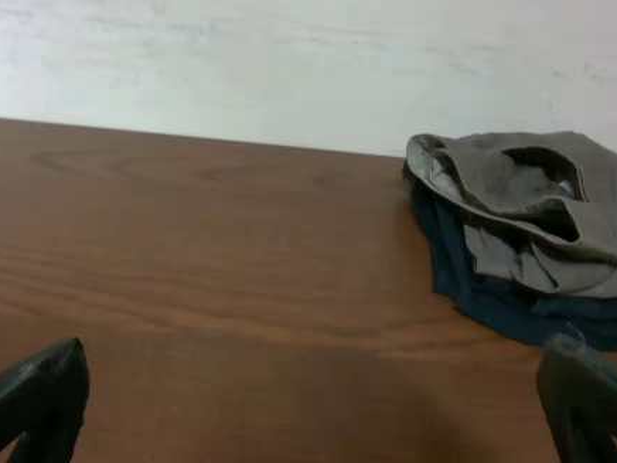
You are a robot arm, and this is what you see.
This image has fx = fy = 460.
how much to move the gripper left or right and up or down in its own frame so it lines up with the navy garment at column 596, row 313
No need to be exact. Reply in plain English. In the gripper's frame, pointing the fingers straight at the navy garment at column 596, row 313 calls for a shift of 22 centimetres right and 14 centimetres down.
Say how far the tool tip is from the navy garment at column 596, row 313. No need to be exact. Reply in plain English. The fingertips are 33 centimetres from the navy garment at column 596, row 313.
